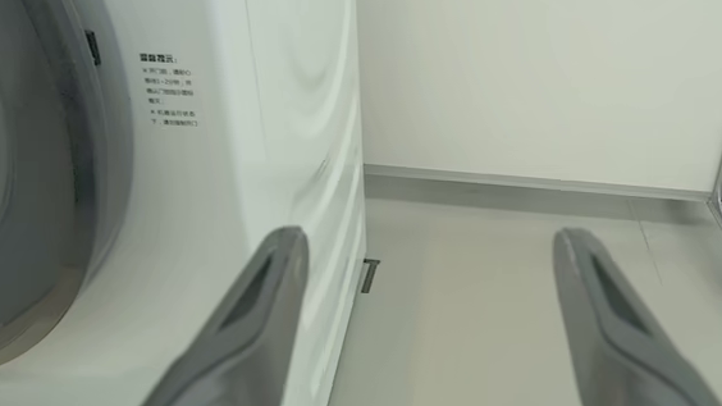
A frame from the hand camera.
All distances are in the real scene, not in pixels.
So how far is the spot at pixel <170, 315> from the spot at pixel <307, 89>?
Looks like 19 cm.
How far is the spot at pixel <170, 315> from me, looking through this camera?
Looks like 46 cm.
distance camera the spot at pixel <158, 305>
Maybe 45 cm.
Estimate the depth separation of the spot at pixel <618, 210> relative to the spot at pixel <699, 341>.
About 27 cm further away.
